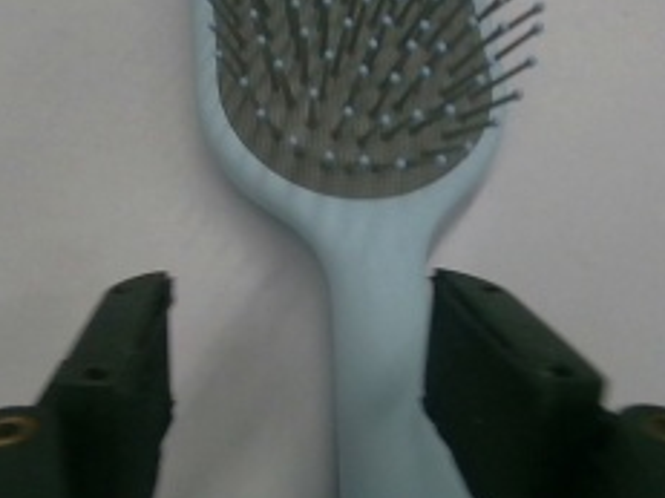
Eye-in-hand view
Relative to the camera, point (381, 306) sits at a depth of 12.1 centimeters.
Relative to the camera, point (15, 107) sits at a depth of 14.7 centimeters.
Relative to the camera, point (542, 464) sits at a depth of 7.5 centimeters.
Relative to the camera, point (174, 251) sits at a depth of 14.3 centimeters.
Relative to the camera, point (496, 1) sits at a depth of 15.8 centimeters.
